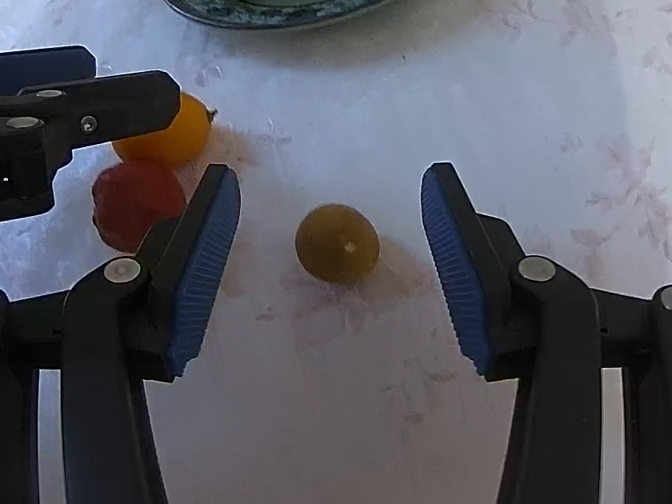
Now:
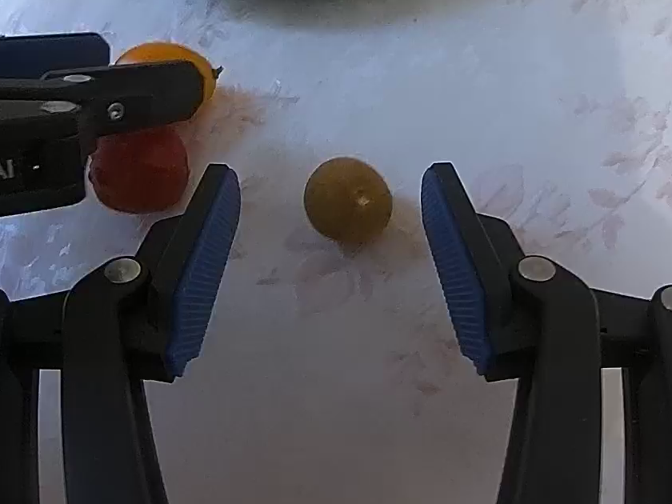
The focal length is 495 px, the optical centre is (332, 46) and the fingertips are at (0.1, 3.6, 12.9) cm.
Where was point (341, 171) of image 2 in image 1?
[330, 219]
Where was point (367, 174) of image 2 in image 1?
[355, 221]
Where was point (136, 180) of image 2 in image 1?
[136, 221]
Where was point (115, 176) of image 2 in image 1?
[116, 219]
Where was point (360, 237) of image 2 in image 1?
[349, 278]
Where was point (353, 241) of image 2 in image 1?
[342, 282]
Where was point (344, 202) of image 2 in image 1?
[333, 248]
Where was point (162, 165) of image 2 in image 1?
[161, 208]
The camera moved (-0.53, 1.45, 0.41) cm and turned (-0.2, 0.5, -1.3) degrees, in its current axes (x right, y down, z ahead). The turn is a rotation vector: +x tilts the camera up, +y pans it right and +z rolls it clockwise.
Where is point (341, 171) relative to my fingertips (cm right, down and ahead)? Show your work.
Match in image 1: (330, 219)
Lens distortion: too large to triangulate
Estimated depth ≈ 13.0 cm
Right of the camera = (x − centre x) × depth ÷ focal length = (341 − 332) × 13.0 ÷ 495 = 0.2 cm
Down from the camera = (y − centre y) × depth ÷ focal length = (171 − 46) × 13.0 ÷ 495 = 3.3 cm
Offset = (right, down, depth) − fingertips = (0.2, 3.3, 13.0) − (0.1, 3.6, 12.9) = (0.1, -0.3, 0.1) cm
If I closed now, would that point be between the fingertips? yes
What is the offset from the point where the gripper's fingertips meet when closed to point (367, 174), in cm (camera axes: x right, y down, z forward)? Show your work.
Match in image 1: (355, 221)
Lens distortion: too large to triangulate
Estimated depth ≈ 12.9 cm
Right of the camera = (x − centre x) × depth ÷ focal length = (367 − 332) × 12.9 ÷ 495 = 0.9 cm
Down from the camera = (y − centre y) × depth ÷ focal length = (174 − 46) × 12.9 ÷ 495 = 3.3 cm
Offset = (right, down, depth) − fingertips = (0.9, 3.3, 12.9) − (0.1, 3.6, 12.9) = (0.8, -0.3, 0.0) cm
If I closed now, would that point be between the fingertips? yes
